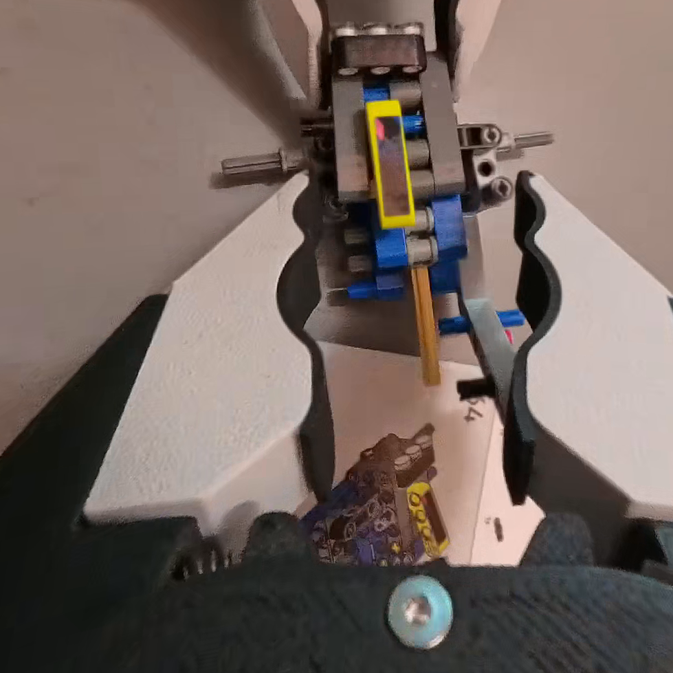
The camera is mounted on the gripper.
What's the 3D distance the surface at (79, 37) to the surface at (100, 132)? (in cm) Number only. 2.7
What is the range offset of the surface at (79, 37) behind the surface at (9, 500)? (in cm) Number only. 8.1
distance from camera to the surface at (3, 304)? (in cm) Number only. 15.9
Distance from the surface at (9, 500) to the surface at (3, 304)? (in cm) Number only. 10.3
